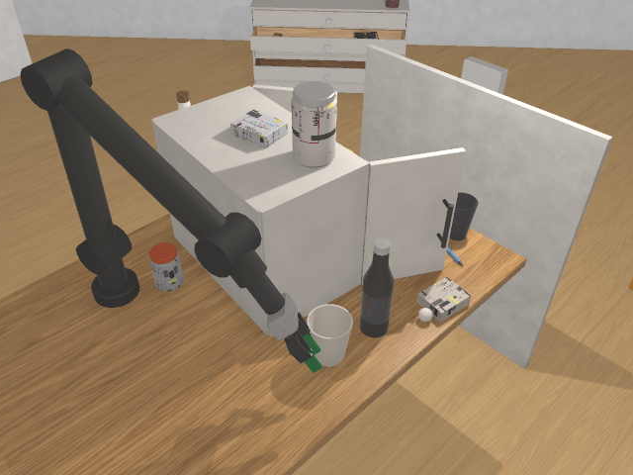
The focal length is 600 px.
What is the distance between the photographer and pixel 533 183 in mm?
1605

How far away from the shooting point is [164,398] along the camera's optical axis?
1.12 metres

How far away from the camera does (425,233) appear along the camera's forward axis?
1.29 metres

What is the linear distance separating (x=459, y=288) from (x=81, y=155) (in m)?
0.81

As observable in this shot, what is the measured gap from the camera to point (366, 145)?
2017 millimetres

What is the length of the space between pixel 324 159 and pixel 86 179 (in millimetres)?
441

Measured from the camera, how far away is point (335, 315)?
1.18 metres

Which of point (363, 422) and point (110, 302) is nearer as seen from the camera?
point (110, 302)

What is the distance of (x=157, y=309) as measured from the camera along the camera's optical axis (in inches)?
50.83

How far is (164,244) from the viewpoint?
1.30 metres

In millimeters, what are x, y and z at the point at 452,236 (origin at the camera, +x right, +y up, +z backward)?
(331, 4, -1463)

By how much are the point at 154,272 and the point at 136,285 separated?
0.05 meters

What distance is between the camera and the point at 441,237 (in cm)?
129.1

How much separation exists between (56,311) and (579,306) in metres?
1.75

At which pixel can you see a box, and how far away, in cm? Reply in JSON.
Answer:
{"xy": [443, 299], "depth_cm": 127.9}

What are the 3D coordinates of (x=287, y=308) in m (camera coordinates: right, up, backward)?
(-0.049, -0.118, -1.003)

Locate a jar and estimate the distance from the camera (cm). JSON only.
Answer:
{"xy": [166, 266], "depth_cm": 127.8}

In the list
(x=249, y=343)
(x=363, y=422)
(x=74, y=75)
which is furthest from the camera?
(x=363, y=422)

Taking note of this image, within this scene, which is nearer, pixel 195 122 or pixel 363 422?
pixel 195 122

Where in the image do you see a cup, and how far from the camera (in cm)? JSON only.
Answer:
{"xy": [463, 216], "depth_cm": 140.8}
